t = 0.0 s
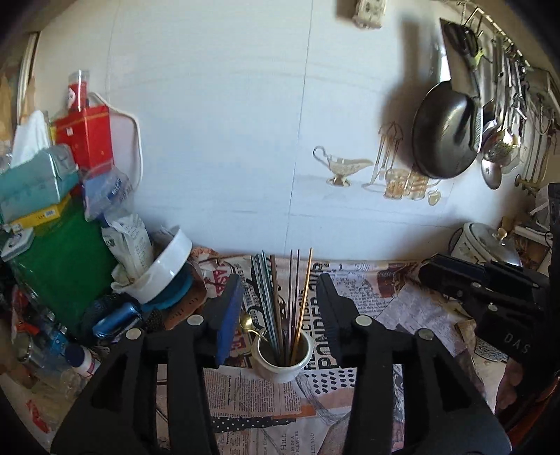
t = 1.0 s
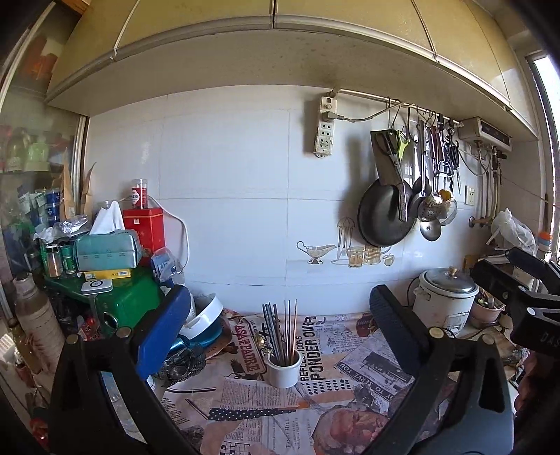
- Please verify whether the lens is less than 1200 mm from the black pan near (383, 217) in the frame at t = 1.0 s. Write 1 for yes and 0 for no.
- 1
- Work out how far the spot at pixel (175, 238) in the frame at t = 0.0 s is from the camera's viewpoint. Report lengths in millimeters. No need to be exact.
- 363 mm.
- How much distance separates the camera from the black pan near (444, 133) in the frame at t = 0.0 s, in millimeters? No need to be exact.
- 298 mm.
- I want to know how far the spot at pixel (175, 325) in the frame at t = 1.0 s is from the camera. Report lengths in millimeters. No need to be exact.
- 96 mm.
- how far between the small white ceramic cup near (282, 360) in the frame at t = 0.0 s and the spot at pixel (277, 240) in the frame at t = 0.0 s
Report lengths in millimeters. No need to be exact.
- 279 mm.
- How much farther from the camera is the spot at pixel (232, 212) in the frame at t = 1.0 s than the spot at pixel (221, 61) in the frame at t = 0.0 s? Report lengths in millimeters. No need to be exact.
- 372 mm.
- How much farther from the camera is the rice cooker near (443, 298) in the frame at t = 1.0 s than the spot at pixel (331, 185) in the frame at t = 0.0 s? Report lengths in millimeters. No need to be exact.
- 77 mm.
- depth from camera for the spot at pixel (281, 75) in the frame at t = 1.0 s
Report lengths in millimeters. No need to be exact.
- 537 mm.
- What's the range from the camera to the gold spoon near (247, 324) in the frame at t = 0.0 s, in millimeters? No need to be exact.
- 282 mm.
